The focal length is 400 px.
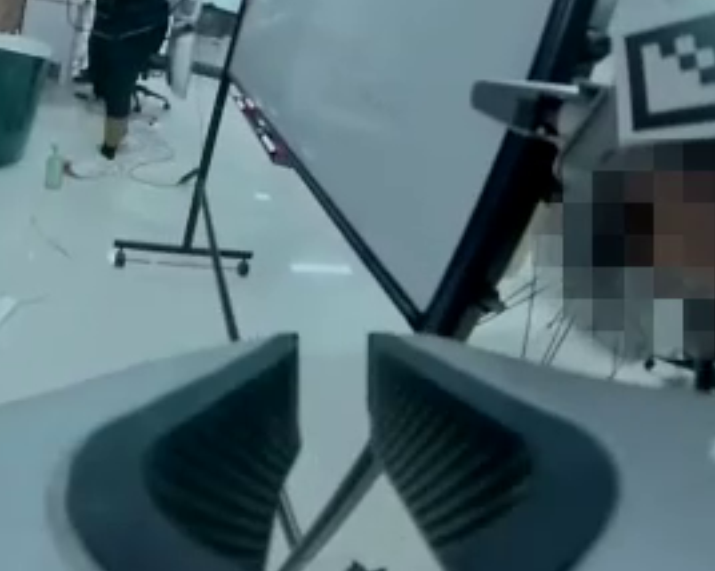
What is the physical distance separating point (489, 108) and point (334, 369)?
47.69 inches

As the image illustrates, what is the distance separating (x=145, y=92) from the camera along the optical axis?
2.638 m

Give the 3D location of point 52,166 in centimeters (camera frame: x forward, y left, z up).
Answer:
(138.0, 129.9, 41.8)

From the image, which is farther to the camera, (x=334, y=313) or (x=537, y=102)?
(x=334, y=313)

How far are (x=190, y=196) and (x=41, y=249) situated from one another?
32.44 inches

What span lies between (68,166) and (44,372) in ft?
3.932

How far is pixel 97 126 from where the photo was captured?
205.9 cm

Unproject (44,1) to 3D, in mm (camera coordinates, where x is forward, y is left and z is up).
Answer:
(1858, 2284, 1872)

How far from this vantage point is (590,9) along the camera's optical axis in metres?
0.202

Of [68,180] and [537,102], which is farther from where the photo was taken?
[68,180]

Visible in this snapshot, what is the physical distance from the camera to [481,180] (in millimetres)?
290

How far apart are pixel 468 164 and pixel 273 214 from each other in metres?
1.829

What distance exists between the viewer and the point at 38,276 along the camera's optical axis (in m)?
1.090

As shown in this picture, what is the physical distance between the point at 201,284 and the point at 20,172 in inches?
41.03

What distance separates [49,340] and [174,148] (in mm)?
1661

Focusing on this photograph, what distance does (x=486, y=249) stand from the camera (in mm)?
298

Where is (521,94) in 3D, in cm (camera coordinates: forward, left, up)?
(21.8, -10.3, 10.9)

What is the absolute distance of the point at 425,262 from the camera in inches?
13.56

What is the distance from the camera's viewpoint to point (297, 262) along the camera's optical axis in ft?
5.870

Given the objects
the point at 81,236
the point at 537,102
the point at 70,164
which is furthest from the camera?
the point at 70,164

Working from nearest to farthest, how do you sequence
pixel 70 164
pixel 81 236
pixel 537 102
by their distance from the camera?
pixel 537 102
pixel 81 236
pixel 70 164

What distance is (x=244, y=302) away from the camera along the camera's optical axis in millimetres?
1462
